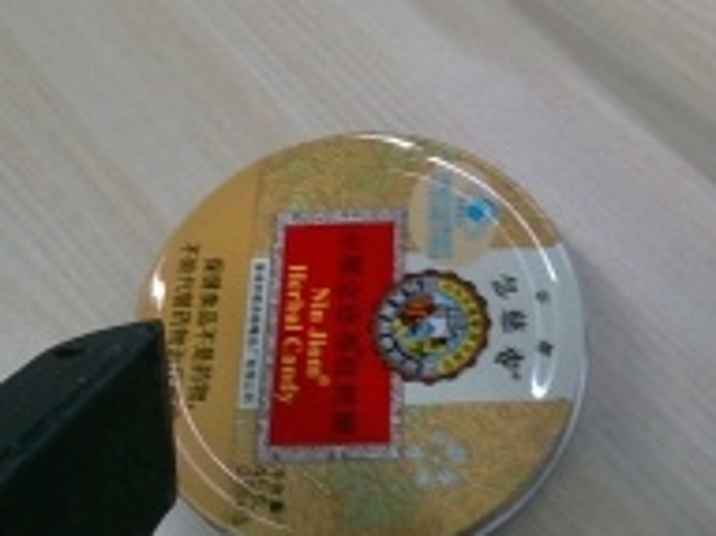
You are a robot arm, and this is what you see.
<question>Does point x=684, y=286 fall at a range of less than 0.09 meters from the camera? Answer yes or no.</question>
<answer>no</answer>
<question>Compute the depth difference, point x=118, y=69 minus point x=5, y=500. Reply in plain English.</question>
<answer>Point x=118, y=69 sits 0.121 meters further back.</answer>
<question>Let me check the distance from point x=5, y=500 to point x=283, y=226. Reply in plain English.</question>
<answer>They're about 0.076 meters apart.</answer>
<question>From where the camera stands, is point x=275, y=114 or point x=283, y=226 closer? Reply in plain English.</question>
<answer>It's point x=283, y=226.</answer>
